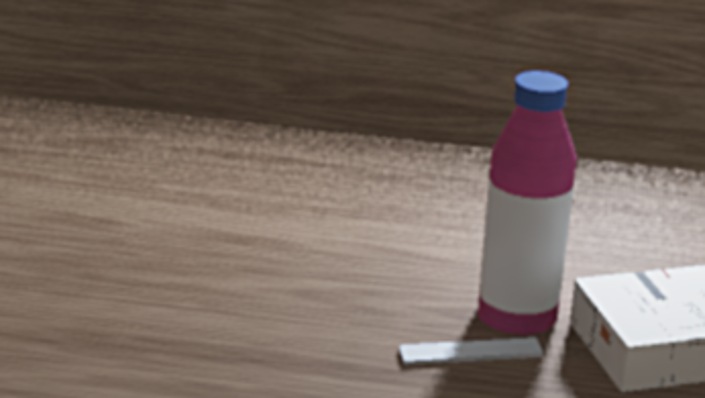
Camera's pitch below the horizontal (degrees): 26
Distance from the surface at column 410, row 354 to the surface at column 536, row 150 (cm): 14.2
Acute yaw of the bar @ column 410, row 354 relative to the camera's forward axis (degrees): 80
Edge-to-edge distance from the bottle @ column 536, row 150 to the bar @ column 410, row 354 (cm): 1.0
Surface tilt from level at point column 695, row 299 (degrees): 0
